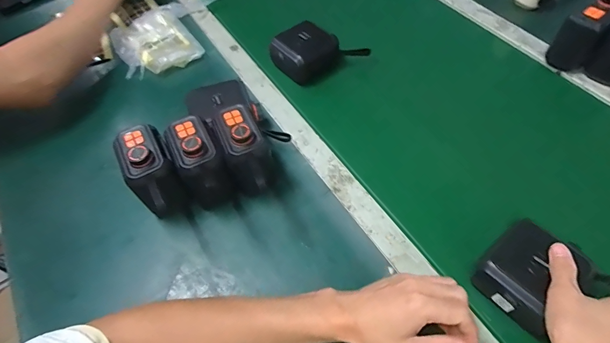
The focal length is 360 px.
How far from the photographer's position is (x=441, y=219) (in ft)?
2.61

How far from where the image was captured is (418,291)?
0.33 m

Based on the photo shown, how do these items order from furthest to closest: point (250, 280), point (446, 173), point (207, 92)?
point (446, 173) > point (207, 92) > point (250, 280)

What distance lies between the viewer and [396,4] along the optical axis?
2.837 feet

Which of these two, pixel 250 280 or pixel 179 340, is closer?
pixel 179 340

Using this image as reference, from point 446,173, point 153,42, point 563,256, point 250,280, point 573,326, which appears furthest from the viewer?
point 446,173

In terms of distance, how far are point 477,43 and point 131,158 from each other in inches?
28.05

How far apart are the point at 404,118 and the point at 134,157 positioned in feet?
2.02

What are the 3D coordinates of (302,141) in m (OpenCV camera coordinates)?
(-0.004, -0.046, 0.533)

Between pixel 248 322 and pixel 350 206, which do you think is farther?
pixel 350 206

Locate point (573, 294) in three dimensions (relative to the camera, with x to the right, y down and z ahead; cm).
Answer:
(23.6, 10.8, 31.3)

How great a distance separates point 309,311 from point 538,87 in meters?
0.63

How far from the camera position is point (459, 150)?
778 millimetres

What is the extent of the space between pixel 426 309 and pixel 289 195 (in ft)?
0.73

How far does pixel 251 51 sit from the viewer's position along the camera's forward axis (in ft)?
2.75

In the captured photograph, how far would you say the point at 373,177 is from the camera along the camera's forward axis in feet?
2.79

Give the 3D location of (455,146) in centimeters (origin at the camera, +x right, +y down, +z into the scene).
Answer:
(33.0, -5.5, 78.2)

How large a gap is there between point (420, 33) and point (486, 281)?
637 mm

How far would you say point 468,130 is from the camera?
2.516 ft

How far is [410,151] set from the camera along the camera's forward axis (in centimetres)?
81.9

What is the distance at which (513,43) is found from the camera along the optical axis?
2.073 feet

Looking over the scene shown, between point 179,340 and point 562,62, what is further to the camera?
point 562,62

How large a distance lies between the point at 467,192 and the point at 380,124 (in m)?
0.25
